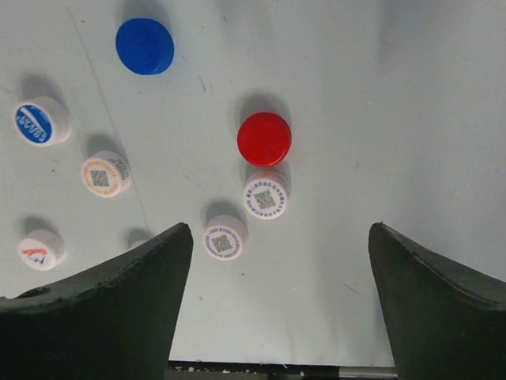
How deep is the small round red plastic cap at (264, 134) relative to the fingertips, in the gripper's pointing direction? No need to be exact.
7 centimeters
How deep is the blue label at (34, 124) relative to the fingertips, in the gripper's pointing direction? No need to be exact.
8 centimeters
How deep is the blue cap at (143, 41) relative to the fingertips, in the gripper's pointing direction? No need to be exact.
10 centimeters
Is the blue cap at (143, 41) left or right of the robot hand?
left
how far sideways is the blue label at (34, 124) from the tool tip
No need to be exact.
left by 15 centimeters
